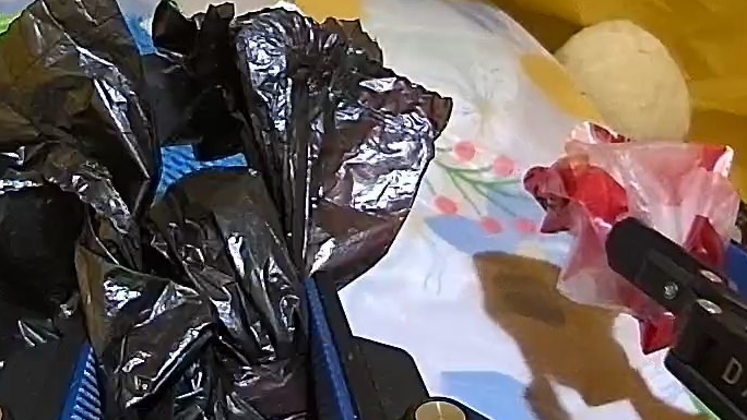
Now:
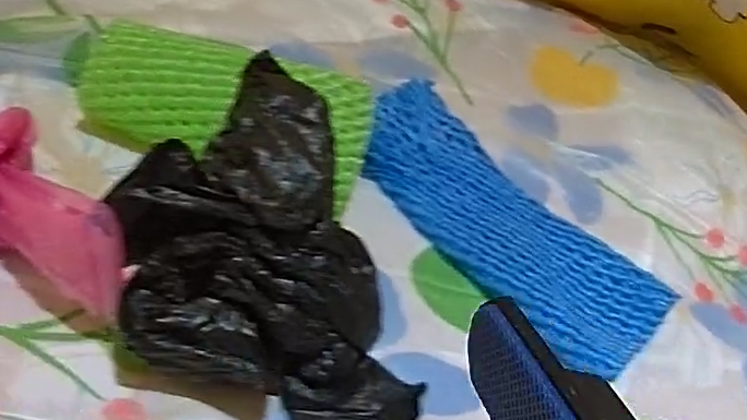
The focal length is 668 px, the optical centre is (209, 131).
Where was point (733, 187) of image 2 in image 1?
[493, 99]
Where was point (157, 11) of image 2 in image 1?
out of view
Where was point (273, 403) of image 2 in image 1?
out of view
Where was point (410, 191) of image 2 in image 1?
hidden
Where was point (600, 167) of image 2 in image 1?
hidden
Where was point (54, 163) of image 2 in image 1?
out of view
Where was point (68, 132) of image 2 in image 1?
out of view
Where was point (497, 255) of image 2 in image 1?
hidden
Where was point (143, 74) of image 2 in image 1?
out of view
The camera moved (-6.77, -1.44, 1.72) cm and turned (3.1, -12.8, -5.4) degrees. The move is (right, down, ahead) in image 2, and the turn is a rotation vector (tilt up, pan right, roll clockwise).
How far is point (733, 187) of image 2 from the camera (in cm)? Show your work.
Match in image 1: (493, 99)
Lens distortion: too large to triangulate
Depth by eye ≈ 31.3 cm
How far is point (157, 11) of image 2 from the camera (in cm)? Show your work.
Match in image 1: out of view, so can't triangulate
Depth by eye ≈ 37.4 cm
